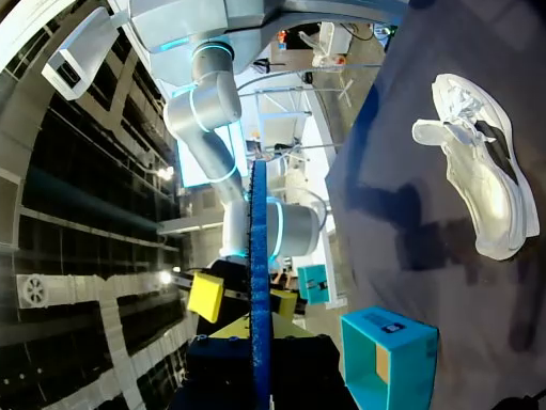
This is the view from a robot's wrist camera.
### Which is more close to camera, the point at x=283, y=67 or the insole at x=260, y=265? Format: JSON
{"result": "insole at x=260, y=265"}

### What's the depth of the point at x=250, y=135 in this frame? [m] Format: JSON
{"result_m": 3.92}

### does the point at x=317, y=143 sit further than 5.8 metres away from the lens
Format: JSON
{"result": false}

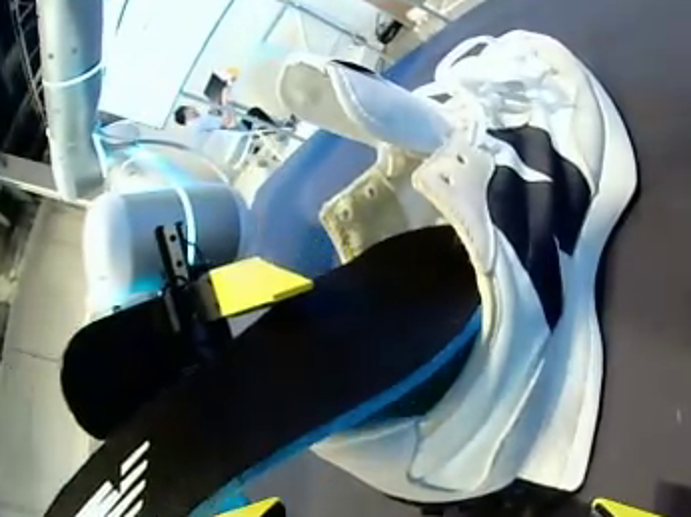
### Which is more close to camera, the point at x=210, y=142 or the point at x=564, y=322? Format: JSON
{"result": "point at x=564, y=322"}

### What's the depth of the shoe at x=524, y=258 in this frame? [m] Format: JSON
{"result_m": 0.15}

### does the point at x=500, y=288 sit further than 0.33 metres away from the lens
Format: JSON
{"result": false}

